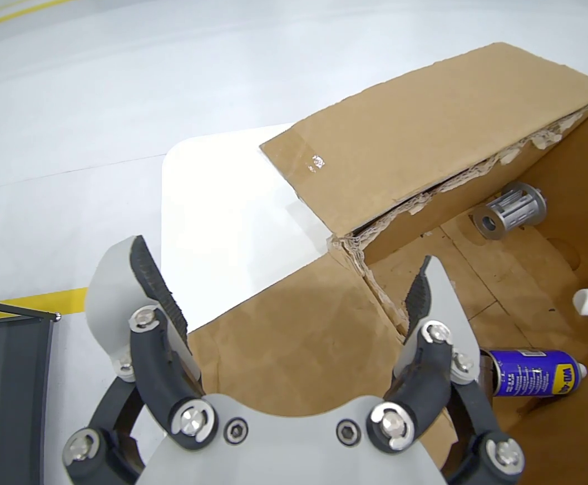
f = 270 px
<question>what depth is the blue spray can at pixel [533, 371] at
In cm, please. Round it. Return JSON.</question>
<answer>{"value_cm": 23}</answer>
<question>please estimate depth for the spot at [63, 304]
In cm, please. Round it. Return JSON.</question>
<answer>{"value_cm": 98}</answer>
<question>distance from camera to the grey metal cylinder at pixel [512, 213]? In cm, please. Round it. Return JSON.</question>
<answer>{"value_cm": 29}</answer>
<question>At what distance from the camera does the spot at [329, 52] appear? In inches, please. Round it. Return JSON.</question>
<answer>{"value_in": 58}</answer>
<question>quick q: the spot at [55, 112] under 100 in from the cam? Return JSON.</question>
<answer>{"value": true}</answer>
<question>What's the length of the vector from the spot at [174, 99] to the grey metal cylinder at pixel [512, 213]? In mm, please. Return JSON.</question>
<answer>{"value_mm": 1568}</answer>
